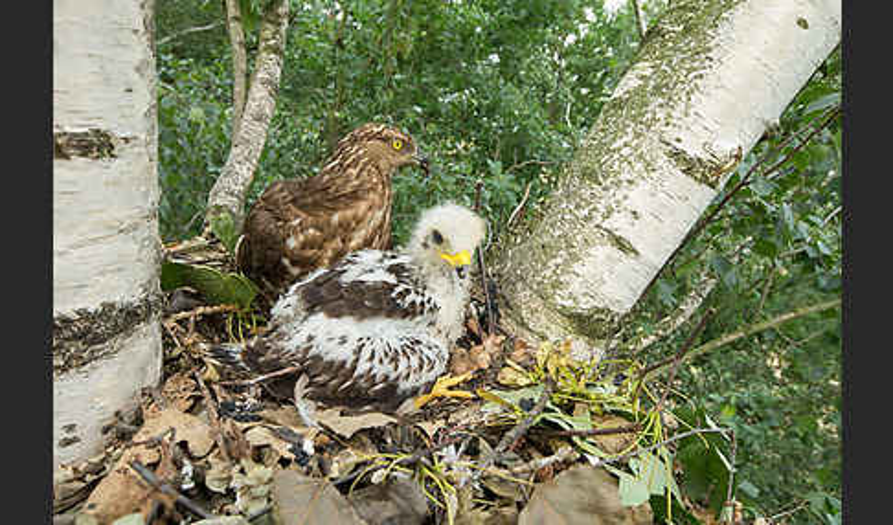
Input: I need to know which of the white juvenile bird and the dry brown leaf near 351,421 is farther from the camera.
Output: white juvenile bird
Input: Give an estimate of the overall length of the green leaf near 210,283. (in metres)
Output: 0.161
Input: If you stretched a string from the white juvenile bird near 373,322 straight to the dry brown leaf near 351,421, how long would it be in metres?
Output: 0.231
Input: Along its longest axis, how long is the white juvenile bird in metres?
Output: 0.423
